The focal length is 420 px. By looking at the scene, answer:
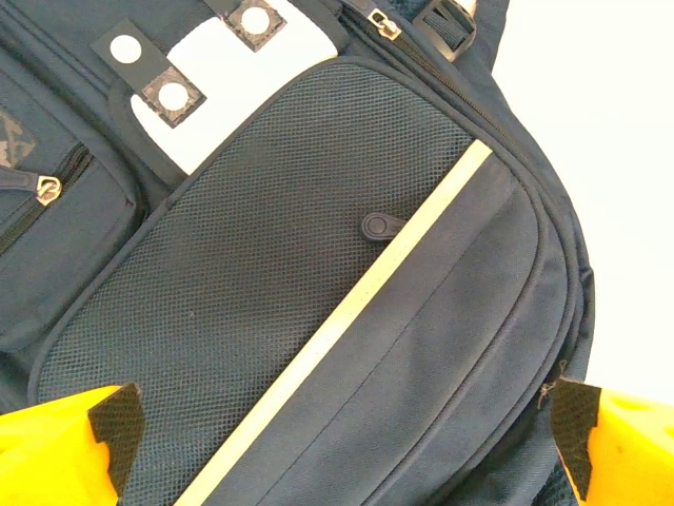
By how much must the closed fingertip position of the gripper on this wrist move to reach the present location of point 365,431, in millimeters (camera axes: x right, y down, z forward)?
(11, 43, 86)

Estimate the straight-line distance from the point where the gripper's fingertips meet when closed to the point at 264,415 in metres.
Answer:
0.091

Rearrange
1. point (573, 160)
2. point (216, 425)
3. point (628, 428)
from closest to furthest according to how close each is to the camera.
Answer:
point (628, 428)
point (216, 425)
point (573, 160)

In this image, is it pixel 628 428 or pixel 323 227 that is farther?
pixel 323 227

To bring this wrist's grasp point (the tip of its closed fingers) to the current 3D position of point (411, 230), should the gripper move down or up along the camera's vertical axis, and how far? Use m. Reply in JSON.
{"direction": "up", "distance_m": 0.045}

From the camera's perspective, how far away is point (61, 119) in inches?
8.17

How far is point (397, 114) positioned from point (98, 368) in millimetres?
178

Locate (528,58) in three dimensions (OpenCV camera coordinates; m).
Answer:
(0.137, -0.140, 0.296)

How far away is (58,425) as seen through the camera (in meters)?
0.073

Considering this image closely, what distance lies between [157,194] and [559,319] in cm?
20.9

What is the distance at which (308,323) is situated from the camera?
182mm

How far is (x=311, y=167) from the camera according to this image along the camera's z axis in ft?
0.639

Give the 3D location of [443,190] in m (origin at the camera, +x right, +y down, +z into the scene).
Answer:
(0.049, -0.028, 0.190)

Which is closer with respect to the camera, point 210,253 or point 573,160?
point 210,253

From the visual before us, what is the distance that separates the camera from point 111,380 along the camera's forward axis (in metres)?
0.177

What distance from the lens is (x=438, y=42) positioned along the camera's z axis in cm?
23.4

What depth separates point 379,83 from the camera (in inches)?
8.10

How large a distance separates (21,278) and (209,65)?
0.141 metres

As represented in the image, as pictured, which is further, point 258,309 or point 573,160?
point 573,160

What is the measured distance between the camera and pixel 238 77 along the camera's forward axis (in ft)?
0.706

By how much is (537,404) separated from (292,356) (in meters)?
0.123

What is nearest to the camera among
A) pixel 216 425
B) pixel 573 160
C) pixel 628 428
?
pixel 628 428

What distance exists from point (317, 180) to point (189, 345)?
3.66 inches

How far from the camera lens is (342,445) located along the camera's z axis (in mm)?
179

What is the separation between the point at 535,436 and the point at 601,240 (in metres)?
0.145

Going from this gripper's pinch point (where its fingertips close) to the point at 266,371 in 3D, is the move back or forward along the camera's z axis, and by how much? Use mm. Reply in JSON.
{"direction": "forward", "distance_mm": 84}

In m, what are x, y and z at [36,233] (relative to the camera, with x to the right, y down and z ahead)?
(-0.147, -0.009, 0.201)
